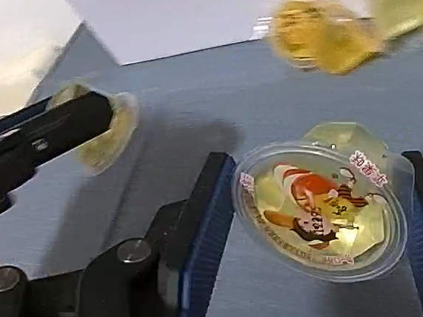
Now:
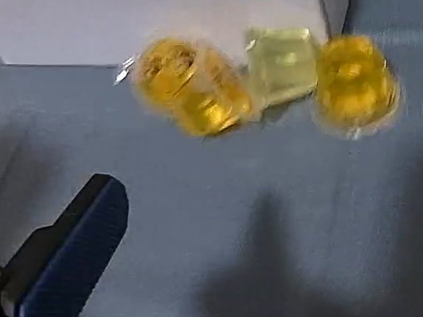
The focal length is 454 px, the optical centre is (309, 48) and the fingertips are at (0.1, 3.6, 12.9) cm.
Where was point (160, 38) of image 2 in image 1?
[280, 6]
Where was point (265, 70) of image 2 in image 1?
[382, 9]
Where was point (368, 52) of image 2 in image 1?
out of view
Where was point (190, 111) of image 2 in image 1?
[323, 55]
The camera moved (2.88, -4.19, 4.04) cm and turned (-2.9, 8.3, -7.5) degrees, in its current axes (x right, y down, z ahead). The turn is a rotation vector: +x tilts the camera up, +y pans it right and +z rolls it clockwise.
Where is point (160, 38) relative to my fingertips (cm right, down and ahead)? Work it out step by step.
Same point in image 1: (280, 6)
Lens distortion: small
With the camera's turn undone = (280, 6) rotated by (2.9, -8.3, 7.5) degrees = (220, -26)
Shift in y = -26 − 38 = -64 px
Pixels from centre = -26 − 48 = -74 px
Depth = (focal length × move down − pixels from centre × move ahead) / shift = (454 × (-4.19) − (-74) × 4.04) / (-64) = (-1902.26 − (-298.96)) / (-64) = -1603.3 / (-64) = 25.1 cm
Right of the camera ≈ -8.5 cm
Down from the camera ≈ -0.6 cm
Offset = (right, down, depth) − fingertips = (-8.5, -0.6, 25.1) − (0.1, 3.6, 12.9) = (-8.6, -4.2, 12.2) cm
Between the fingers? no
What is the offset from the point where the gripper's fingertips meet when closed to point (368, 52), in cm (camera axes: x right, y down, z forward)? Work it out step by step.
Same point in image 1: out of view, so can't triangulate
Depth by eye ≈ 19.8 cm
Right of the camera = (x − centre x) × depth / focal length = (368 − 309) × 19.8 / 454 = 2.6 cm
Down from the camera = (y − centre y) × depth / focal length = (52 − 48) × 19.8 / 454 = 0.2 cm
Offset = (right, down, depth) − fingertips = (2.6, 0.2, 19.8) − (0.1, 3.6, 12.9) = (2.5, -3.4, 6.9) cm
Between the fingers? no
